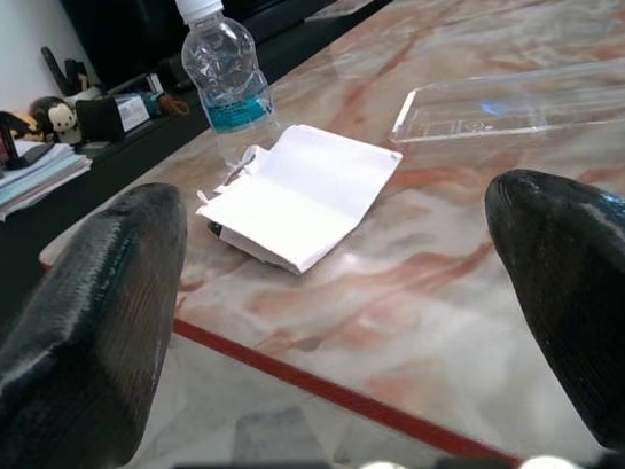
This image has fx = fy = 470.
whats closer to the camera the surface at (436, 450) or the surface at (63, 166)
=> The surface at (436, 450).
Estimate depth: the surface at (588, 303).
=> 7 cm.
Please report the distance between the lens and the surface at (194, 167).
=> 43 cm.
